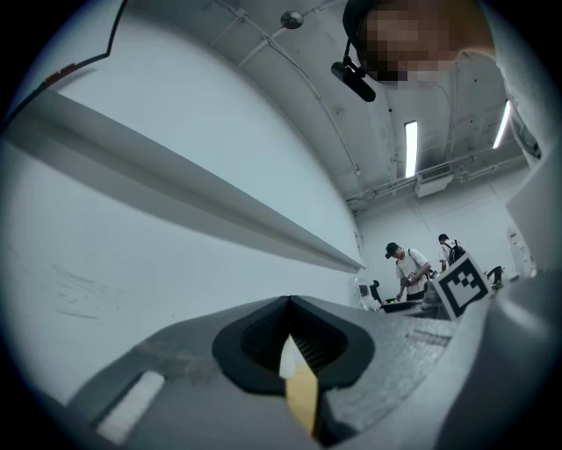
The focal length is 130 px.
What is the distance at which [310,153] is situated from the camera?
1.65 metres

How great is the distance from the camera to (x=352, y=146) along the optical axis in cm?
196.4

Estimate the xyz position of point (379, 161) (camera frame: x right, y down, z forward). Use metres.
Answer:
(1.953, -1.329, 2.161)

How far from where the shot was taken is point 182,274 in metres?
0.37

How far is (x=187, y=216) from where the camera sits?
0.44 meters

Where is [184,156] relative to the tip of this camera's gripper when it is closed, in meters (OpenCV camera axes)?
(-0.310, -0.270, 0.215)

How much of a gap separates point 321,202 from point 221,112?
3.607 feet

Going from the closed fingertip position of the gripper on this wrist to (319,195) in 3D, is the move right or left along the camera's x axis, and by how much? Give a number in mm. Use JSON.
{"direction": "right", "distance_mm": 357}

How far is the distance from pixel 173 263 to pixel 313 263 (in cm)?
102.2

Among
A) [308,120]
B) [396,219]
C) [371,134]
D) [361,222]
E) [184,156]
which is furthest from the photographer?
[361,222]

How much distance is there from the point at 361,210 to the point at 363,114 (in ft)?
8.30

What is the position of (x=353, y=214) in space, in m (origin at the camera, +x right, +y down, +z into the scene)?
(1.996, -0.344, 3.485)

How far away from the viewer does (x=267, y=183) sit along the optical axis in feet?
2.09

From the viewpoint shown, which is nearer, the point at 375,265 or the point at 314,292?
the point at 314,292

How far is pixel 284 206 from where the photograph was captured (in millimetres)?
693

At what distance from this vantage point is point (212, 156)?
1.347ft

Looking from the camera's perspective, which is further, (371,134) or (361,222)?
(361,222)

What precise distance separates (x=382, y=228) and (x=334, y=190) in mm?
1988

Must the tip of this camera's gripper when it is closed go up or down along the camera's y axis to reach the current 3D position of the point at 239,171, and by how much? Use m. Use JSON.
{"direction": "up", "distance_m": 0.278}

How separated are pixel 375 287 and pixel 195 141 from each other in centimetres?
357.5

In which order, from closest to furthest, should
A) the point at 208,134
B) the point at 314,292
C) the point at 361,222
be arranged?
the point at 208,134 → the point at 314,292 → the point at 361,222

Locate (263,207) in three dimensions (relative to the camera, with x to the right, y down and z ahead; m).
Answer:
(-0.087, -0.087, 0.593)

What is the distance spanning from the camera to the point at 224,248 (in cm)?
53.1

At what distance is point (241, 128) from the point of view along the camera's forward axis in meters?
0.59

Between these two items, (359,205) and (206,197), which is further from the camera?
(359,205)

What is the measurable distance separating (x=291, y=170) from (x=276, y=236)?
51.3cm

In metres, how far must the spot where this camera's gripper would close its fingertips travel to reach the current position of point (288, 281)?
0.75
